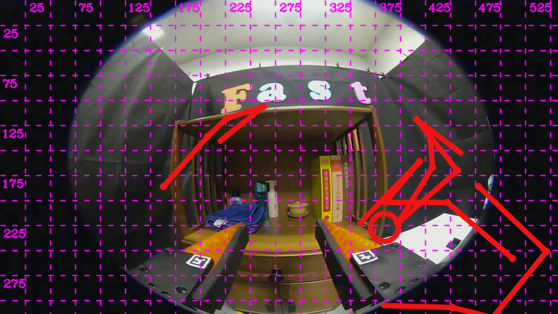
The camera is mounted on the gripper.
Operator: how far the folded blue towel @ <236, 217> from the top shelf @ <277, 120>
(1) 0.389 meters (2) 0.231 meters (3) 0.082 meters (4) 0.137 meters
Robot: (1) 0.389 meters
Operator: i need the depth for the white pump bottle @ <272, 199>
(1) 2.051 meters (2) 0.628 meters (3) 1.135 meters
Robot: (2) 0.628 meters
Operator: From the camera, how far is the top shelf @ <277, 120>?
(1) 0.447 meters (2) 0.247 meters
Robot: (1) 0.447 meters
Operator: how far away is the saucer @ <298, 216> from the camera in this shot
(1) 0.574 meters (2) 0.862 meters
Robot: (1) 0.574 meters
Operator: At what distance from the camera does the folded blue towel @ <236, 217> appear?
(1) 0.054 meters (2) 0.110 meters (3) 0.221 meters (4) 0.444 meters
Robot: (4) 0.444 meters
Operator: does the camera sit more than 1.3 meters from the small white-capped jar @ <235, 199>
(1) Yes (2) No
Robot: (2) No
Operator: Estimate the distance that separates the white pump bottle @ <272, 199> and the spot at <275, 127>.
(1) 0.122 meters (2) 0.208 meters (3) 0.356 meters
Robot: (3) 0.356 meters
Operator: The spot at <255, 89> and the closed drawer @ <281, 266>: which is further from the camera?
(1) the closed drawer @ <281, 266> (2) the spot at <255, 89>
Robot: (2) the spot at <255, 89>
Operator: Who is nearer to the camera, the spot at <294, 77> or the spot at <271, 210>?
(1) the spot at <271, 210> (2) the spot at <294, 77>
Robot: (1) the spot at <271, 210>
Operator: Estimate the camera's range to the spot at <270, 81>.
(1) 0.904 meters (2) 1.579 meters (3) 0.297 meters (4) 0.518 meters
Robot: (1) 0.904 meters
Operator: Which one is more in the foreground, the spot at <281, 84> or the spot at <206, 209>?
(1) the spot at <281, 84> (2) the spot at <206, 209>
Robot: (2) the spot at <206, 209>
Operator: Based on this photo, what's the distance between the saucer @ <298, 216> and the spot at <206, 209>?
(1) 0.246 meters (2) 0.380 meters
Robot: (2) 0.380 meters
